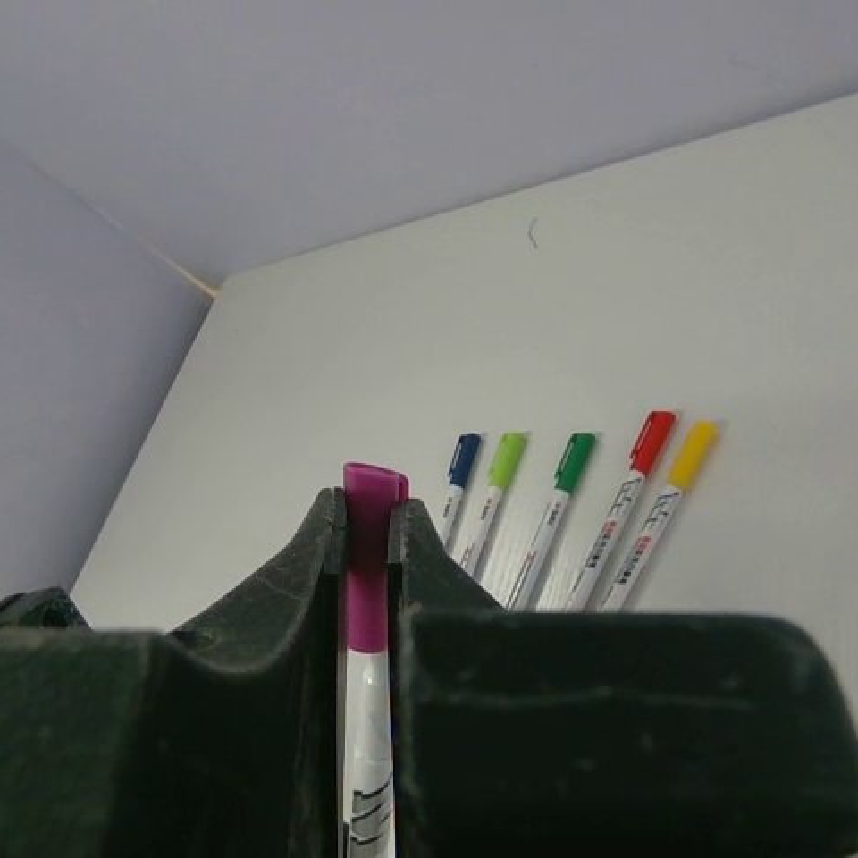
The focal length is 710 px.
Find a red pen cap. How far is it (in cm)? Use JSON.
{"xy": [658, 424], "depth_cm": 41.3}
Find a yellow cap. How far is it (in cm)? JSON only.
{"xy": [703, 433], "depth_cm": 39.6}
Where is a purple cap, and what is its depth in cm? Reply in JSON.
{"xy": [372, 490], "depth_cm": 14.3}
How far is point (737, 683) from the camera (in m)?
0.032
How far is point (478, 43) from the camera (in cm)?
49.5
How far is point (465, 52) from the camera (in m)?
0.506
